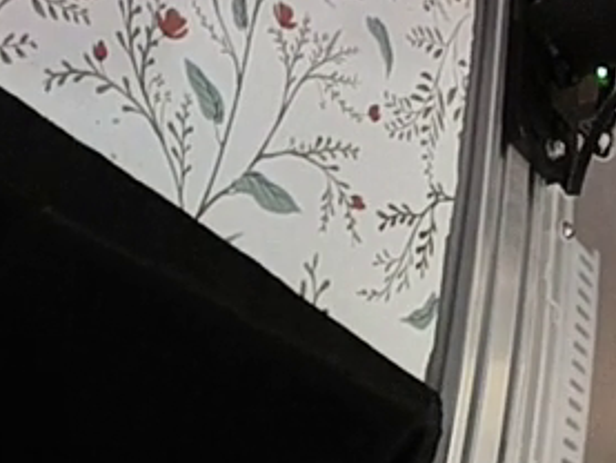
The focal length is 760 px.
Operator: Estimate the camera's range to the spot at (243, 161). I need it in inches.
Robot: around 10.1 inches
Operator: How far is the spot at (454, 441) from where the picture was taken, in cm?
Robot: around 31.1 centimeters
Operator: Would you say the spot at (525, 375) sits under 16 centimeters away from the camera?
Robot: no
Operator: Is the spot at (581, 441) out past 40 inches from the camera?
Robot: no
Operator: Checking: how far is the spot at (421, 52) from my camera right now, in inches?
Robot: around 13.8 inches
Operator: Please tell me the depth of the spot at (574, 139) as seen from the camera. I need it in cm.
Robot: around 41.7 centimeters
